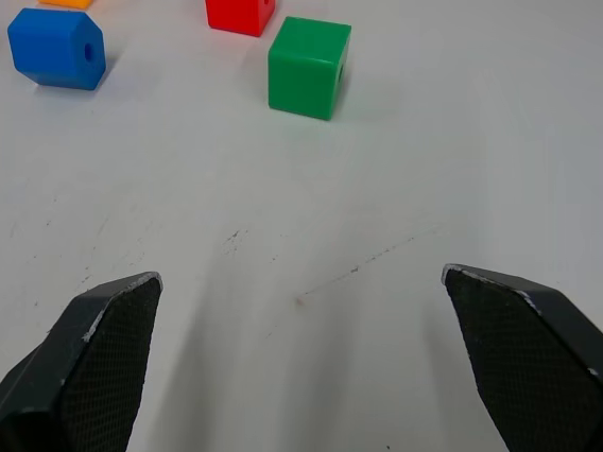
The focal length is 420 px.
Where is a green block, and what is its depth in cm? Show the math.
Location: (308, 66)
Edges: (295, 113), (314, 21)
Span in pixels = sqrt((314 - 295)^2 + (113 - 21)^2) = 94 px
Physical span ≈ 3.8 cm
Distance from the camera = focal length * physical span / span in pixels = 420 * 3.8 / 94 = 17.0 cm
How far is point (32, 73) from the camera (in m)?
0.184
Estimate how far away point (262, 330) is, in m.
0.134
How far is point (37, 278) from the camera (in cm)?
14.5
